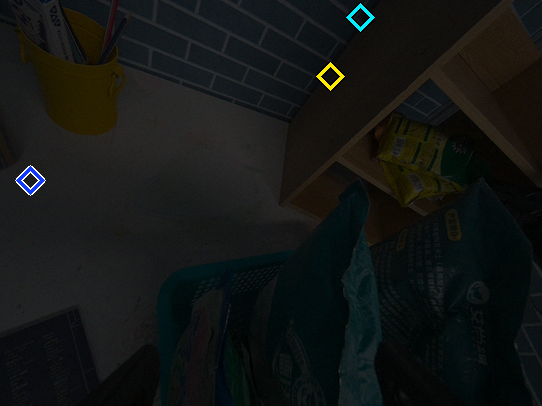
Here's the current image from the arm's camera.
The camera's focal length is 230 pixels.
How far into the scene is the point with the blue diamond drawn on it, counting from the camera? It's roughly 30.1 cm from the lens.
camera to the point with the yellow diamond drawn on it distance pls I'd say 53.9 cm.
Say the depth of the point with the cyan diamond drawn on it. Close to 48.3 cm.
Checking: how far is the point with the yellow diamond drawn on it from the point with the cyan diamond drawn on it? I'd say 10.8 cm.
